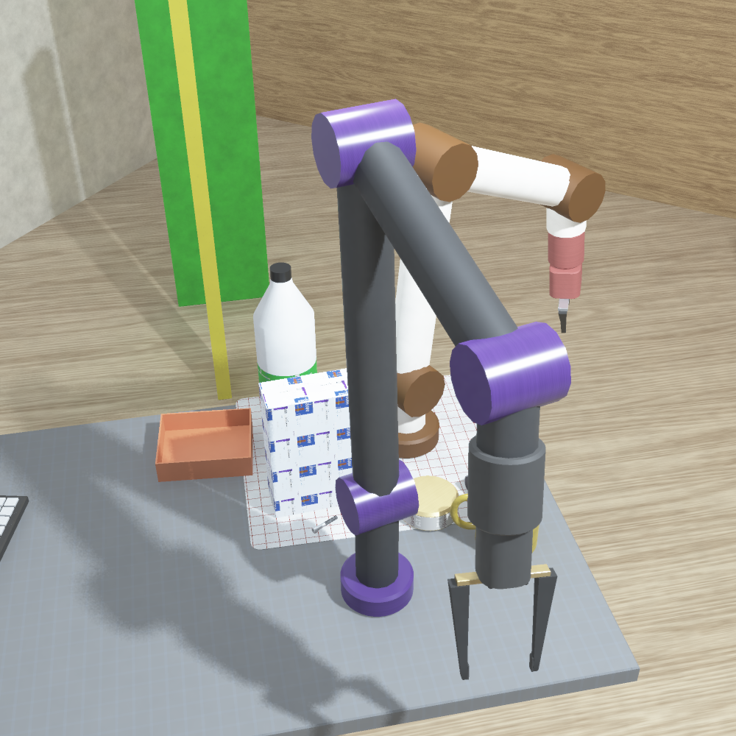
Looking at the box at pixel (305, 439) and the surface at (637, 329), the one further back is the surface at (637, 329).
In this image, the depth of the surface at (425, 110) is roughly 447 centimetres.
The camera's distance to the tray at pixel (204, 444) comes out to 155 centimetres.
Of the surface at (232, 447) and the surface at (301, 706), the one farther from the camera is the surface at (232, 447).
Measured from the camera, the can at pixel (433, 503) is 140 centimetres away.
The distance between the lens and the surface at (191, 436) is 157 centimetres.
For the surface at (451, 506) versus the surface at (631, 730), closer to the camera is the surface at (451, 506).
